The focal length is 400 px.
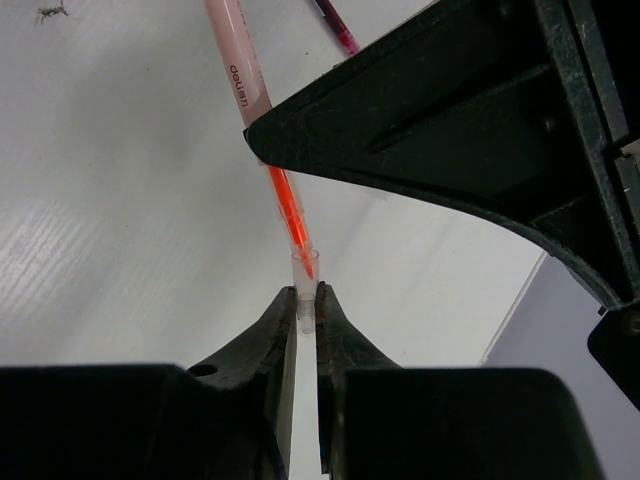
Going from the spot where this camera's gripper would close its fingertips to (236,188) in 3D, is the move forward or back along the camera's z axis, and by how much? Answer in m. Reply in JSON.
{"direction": "forward", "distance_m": 0.132}

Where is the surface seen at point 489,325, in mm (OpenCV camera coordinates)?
(246, 122, 579)

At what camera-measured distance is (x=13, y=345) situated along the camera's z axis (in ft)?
0.755

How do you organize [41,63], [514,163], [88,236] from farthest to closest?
[88,236]
[41,63]
[514,163]

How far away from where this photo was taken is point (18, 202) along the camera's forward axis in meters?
0.211

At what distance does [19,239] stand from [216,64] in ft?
0.502

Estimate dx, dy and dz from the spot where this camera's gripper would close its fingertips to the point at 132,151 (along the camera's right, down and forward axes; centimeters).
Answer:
(-10.8, -7.4, 8.6)

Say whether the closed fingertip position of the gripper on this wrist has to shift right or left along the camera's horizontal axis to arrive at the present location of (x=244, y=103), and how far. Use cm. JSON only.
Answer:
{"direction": "left", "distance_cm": 1.8}

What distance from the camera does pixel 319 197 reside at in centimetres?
32.6

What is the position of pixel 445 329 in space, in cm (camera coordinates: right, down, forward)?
(15.9, 11.2, 50.9)

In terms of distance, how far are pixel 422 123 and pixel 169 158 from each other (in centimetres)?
19.0

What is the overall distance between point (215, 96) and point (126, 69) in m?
0.053

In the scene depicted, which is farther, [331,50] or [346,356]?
[331,50]

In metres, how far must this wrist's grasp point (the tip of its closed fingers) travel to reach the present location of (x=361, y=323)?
0.269

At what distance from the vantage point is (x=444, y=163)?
11.2 cm

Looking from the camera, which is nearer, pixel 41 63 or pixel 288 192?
pixel 288 192

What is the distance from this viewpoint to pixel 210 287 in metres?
0.294

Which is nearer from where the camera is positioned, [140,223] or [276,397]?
[276,397]

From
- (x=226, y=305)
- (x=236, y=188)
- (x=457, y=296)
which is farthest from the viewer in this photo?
(x=457, y=296)

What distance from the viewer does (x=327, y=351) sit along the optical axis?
86mm

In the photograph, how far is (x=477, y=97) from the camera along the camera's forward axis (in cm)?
9.9

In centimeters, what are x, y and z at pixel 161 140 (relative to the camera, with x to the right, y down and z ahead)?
(-9.9, -6.3, 24.3)

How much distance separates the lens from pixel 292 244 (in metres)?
0.139

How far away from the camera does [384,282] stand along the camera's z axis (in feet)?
1.337

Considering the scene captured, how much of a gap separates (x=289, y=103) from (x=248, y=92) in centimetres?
1.4

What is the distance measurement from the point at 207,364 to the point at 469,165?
3.37 inches

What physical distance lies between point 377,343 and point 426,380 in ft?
1.356
